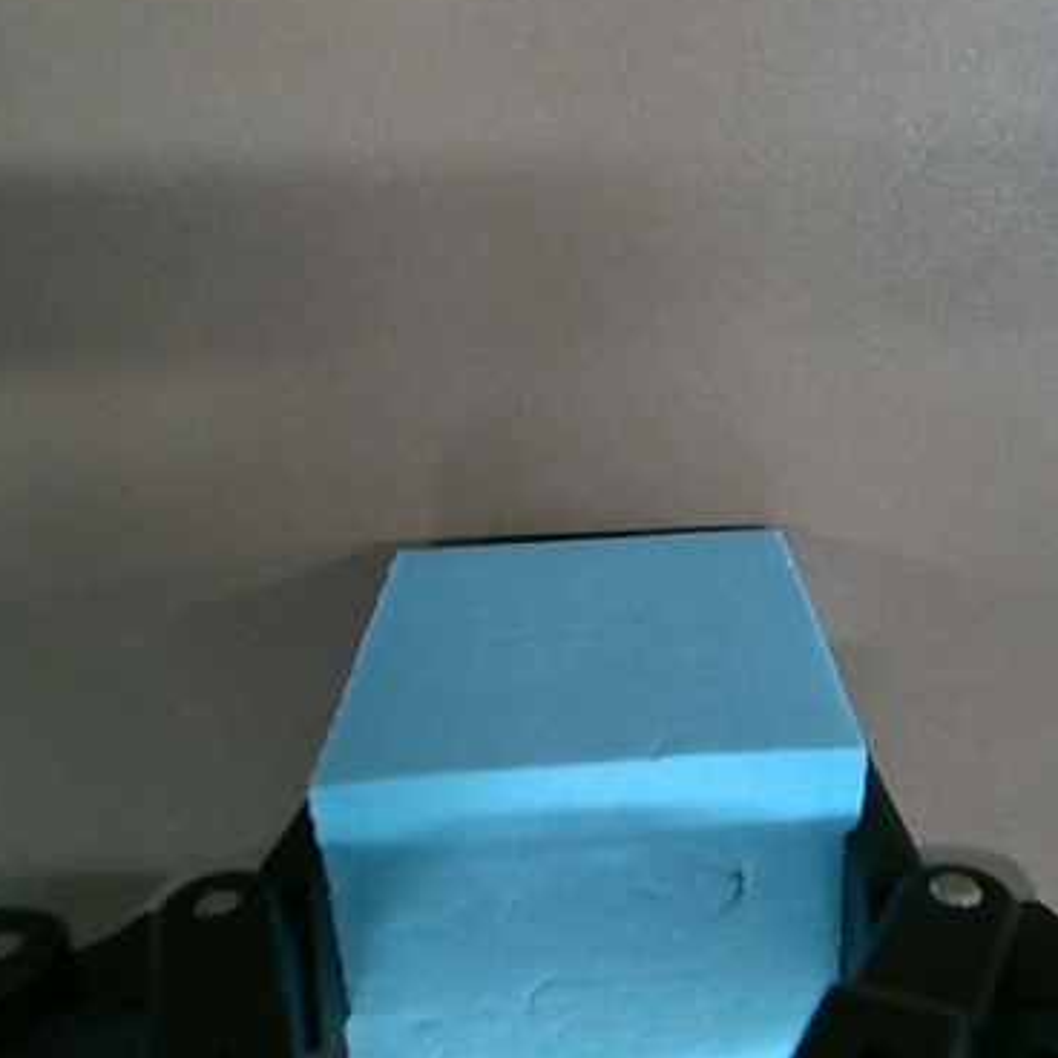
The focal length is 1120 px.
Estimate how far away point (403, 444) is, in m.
0.18
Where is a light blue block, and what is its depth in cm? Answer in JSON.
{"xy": [587, 800], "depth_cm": 12.0}
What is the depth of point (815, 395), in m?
0.18
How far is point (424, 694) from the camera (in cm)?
13.5
